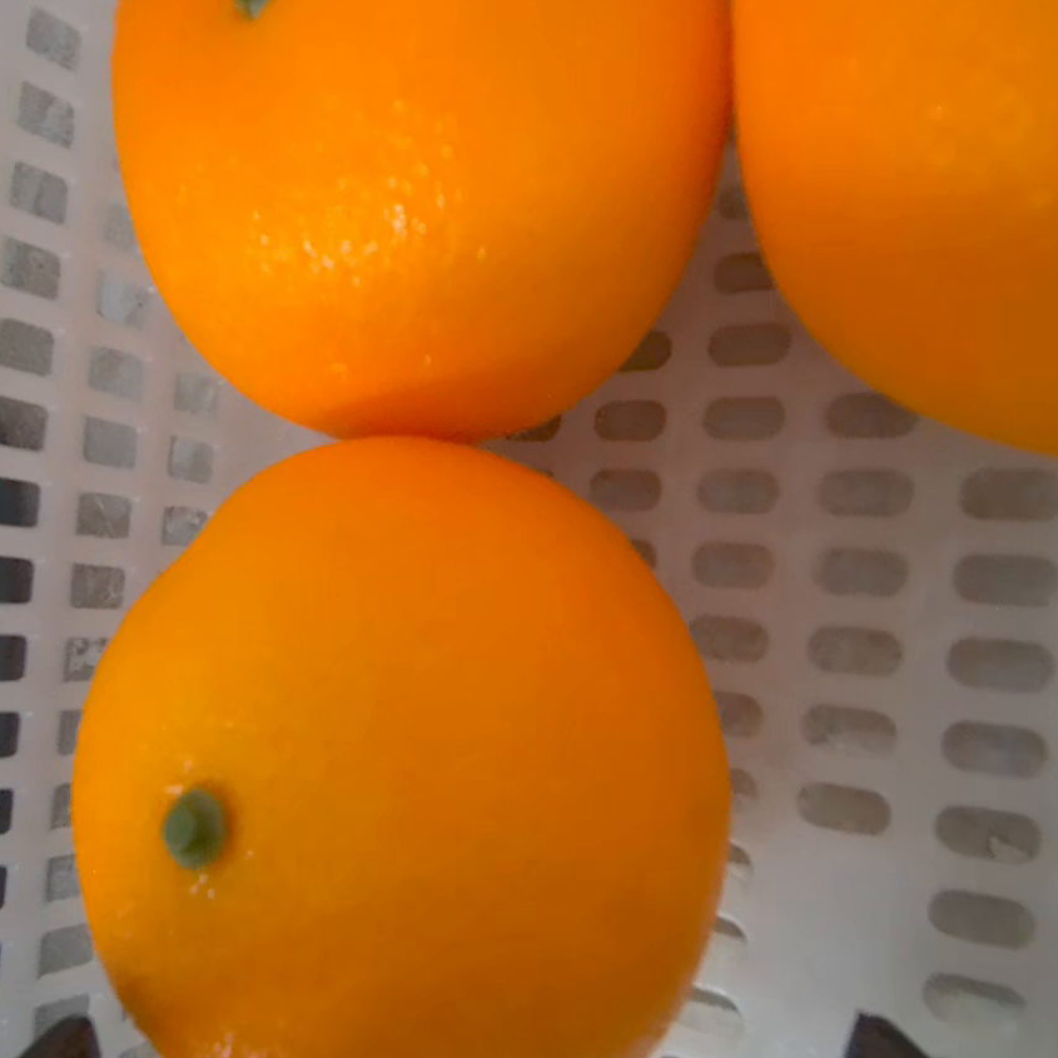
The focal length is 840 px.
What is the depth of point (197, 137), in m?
0.088
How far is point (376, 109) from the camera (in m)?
0.081
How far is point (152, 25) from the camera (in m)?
0.093
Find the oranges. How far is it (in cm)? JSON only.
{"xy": [400, 794], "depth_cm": 7.3}
